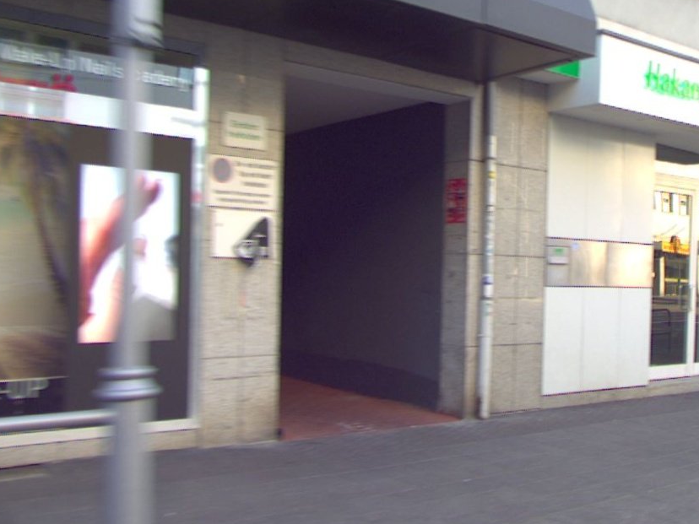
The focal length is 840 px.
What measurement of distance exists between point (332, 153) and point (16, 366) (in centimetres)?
471

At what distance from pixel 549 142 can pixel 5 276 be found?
17.0 feet

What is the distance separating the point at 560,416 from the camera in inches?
317

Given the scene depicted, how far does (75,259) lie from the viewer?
5976 millimetres

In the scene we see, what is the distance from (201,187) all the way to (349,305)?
3.50 metres

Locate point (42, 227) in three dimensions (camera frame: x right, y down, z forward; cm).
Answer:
(-221, -24, 646)

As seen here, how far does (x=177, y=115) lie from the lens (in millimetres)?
6368

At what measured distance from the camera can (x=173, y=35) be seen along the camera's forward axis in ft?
8.19

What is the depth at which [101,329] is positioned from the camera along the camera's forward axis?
616 centimetres

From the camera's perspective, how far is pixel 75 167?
603 centimetres

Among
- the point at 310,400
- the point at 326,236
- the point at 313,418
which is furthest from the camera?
the point at 326,236

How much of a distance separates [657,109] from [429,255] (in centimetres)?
277

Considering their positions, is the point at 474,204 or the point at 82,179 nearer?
the point at 82,179

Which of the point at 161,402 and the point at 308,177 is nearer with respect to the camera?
the point at 161,402

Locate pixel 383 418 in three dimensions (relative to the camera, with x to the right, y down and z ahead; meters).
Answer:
(0.32, 1.40, 7.75)

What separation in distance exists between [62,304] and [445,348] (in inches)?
143

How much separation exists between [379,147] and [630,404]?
12.6 feet

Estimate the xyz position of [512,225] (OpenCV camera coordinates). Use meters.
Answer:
(1.64, -0.35, 8.28)

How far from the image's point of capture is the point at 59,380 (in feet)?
19.8

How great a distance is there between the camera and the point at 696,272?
10460 mm

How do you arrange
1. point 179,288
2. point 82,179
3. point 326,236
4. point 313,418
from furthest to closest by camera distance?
1. point 326,236
2. point 313,418
3. point 179,288
4. point 82,179

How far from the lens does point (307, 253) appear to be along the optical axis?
1049 cm

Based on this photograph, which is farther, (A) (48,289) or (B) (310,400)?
(B) (310,400)
